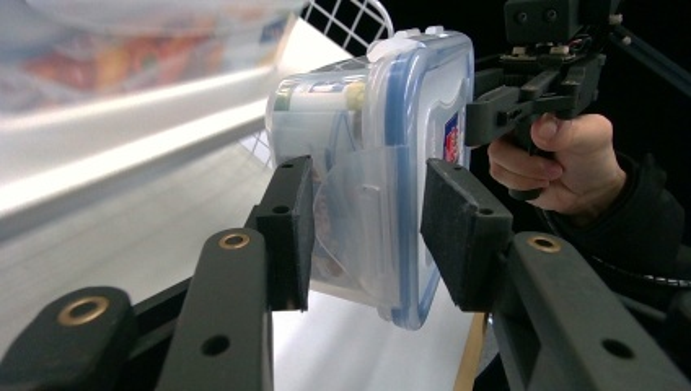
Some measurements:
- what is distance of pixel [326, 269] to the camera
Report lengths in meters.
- 0.155 m.
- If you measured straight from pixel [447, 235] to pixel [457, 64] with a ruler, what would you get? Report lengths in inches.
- 3.8 in.
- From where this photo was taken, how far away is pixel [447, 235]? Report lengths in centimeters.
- 9.3 cm.
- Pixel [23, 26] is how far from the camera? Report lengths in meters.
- 0.110 m.
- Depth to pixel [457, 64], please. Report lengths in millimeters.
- 157 mm.
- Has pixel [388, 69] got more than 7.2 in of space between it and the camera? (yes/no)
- No.
